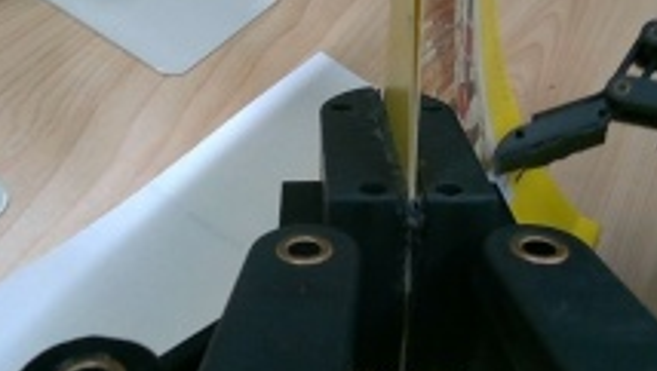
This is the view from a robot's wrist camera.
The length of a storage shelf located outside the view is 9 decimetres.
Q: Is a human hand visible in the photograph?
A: No, none is visible.
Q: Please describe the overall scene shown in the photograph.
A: A black gripper with brass-coloured ringed joints is seen from above a light wood-grain surface, with a thin, upright, yellowish object between its jaws. A white sheet and a grey flat item with an angled corner lie on the surface. To the right are a yellow-edged item with a patterned face and part of another black jointed mechanism.
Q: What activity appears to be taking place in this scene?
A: The gripper appears to be grasping or handling a thin, upright item above the surface.
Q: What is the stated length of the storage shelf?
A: 9 decimetres
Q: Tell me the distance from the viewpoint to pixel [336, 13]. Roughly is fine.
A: roughly 0.36 m
